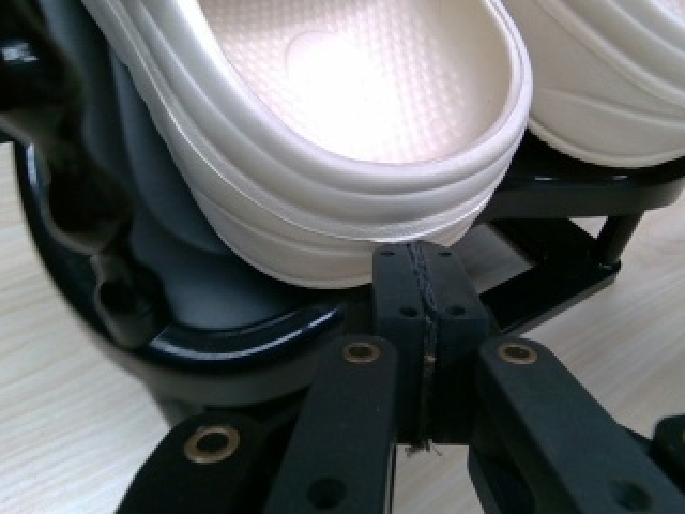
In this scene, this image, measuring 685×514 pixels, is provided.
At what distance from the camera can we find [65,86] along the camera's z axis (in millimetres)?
84

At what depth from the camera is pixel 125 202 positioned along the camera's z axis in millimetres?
107

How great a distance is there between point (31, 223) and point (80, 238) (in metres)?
0.049

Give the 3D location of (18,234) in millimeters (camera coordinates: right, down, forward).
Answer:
(-213, -15, 318)

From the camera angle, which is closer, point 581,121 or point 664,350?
point 581,121

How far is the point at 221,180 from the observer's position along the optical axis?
117 millimetres

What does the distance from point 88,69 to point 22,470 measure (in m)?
0.173

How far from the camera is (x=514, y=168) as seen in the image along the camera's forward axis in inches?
6.79

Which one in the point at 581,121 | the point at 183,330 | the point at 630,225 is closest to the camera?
the point at 183,330

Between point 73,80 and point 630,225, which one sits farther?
point 630,225

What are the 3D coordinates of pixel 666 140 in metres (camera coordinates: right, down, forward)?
(0.110, -0.040, 0.149)

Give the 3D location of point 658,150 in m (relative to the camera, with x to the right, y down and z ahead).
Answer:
(0.110, -0.037, 0.154)

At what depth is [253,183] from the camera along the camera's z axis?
4.46 inches

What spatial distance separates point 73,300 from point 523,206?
156 mm

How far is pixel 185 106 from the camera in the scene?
0.111 m

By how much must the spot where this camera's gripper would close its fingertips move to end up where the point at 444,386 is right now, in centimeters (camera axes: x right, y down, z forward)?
(-0.2, 1.2, -4.3)

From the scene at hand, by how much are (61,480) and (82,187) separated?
170 mm

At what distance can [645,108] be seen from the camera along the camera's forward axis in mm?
142

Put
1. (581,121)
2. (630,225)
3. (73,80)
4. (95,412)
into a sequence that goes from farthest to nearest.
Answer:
(630,225) > (95,412) > (581,121) > (73,80)

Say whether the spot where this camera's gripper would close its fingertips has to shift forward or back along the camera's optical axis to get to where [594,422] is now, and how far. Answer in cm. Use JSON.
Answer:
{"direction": "back", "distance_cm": 6.0}

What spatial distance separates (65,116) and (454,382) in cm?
8.2

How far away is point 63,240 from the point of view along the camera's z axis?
0.103 meters

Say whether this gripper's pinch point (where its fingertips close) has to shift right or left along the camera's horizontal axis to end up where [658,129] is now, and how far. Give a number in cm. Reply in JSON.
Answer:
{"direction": "right", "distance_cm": 8.8}

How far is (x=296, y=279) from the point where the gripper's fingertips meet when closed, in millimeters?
38

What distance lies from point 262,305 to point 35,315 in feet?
0.660

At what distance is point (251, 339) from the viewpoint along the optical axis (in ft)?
0.426

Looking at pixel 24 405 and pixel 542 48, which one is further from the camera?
pixel 24 405
